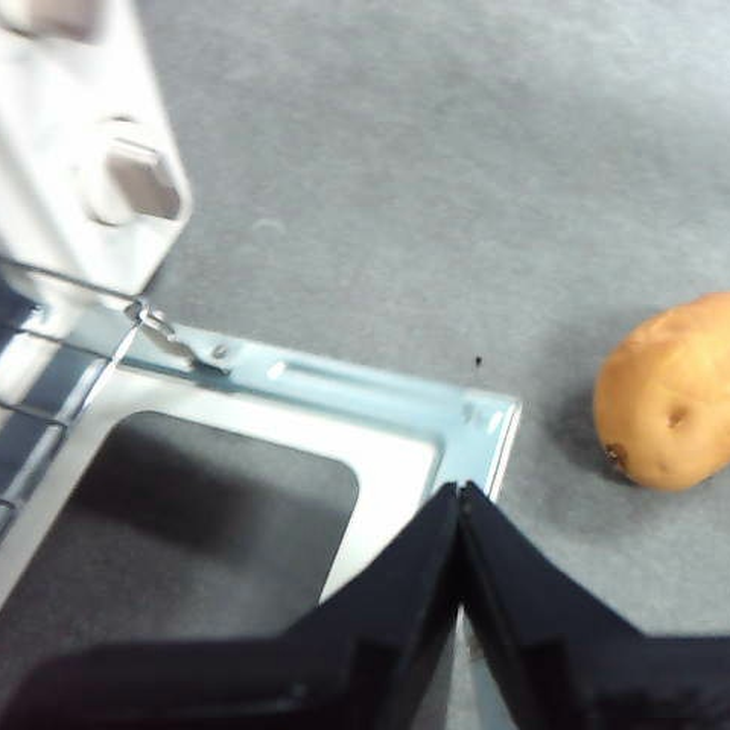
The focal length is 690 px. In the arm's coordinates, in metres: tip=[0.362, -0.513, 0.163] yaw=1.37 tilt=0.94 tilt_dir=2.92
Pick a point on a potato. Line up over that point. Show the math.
Potato: at (706, 390)
Where the gripper would land: (451, 674)
Offset right in the image: about 0.089 m
Offset up in the image: about 0.083 m
Image right, in the arm's axes = (cos(yaw), sin(yaw)) = (cos(1.37), sin(1.37)) = (0.199, 0.980)
Image up, in the arm's axes = (-sin(yaw), cos(yaw)) = (-0.980, 0.199)
Move = offset right * image right + offset up * image up = 0.089 * (0.199, 0.980) + 0.083 * (-0.980, 0.199) = (-0.064, 0.104) m
New position = tip + move = (0.362, -0.513) + (-0.064, 0.104) = (0.298, -0.409) m
Distance to move = sqrt((-0.064)^2 + 0.104^2) = 0.122 m
Already lined up (within 0.02 m)? 0.122 >= 0.02, so no
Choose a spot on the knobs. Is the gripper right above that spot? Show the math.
Knobs: at (136, 181)
Where the gripper would land: (451, 674)
Offset right in the image: about -0.109 m
Offset up in the image: about 0.141 m
Image right, in the arm's axes = (cos(yaw), sin(yaw)) = (cos(1.37), sin(1.37)) = (0.199, 0.980)
Image up, in the arm's axes = (-sin(yaw), cos(yaw)) = (-0.980, 0.199)
Move = offset right * image right + offset up * image up = -0.109 * (0.199, 0.980) + 0.141 * (-0.980, 0.199) = (-0.160, -0.079) m
New position = tip + move = (0.362, -0.513) + (-0.160, -0.079) = (0.202, -0.592) m
Distance to move = sqrt((-0.160)^2 + (-0.079)^2) = 0.178 m
Lined up (within 0.02 m)? 0.178 >= 0.02, so no
